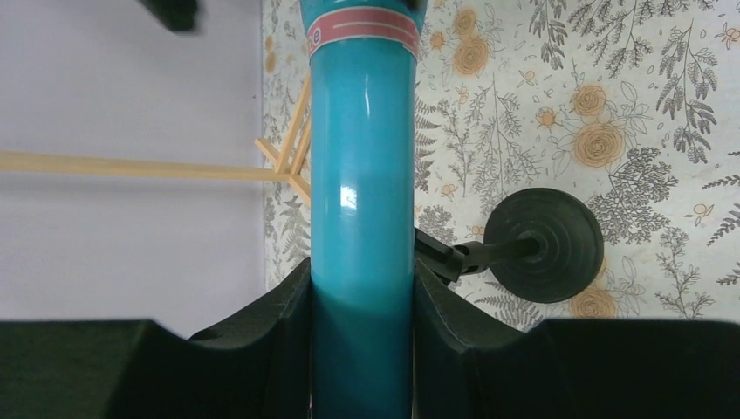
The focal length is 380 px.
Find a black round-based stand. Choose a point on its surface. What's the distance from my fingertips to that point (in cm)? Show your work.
Where the fingertips would meet: pixel (366, 260), depth: about 14.9 cm
Black round-based stand: pixel (543, 231), depth: about 35.0 cm
Ahead = object depth - fingertip depth = 35.0 - 14.9 = 20.1 cm
Right of the fingertips: about 16.3 cm
Down from the fingertips: about -0.2 cm
Straight-line distance = sqrt(ahead^2 + right^2 + down^2) = sqrt(20.1^2 + 16.3^2 + (-0.2)^2) = 25.9 cm
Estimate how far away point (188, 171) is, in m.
0.530
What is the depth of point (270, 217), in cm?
73.8
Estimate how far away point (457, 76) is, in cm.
43.5
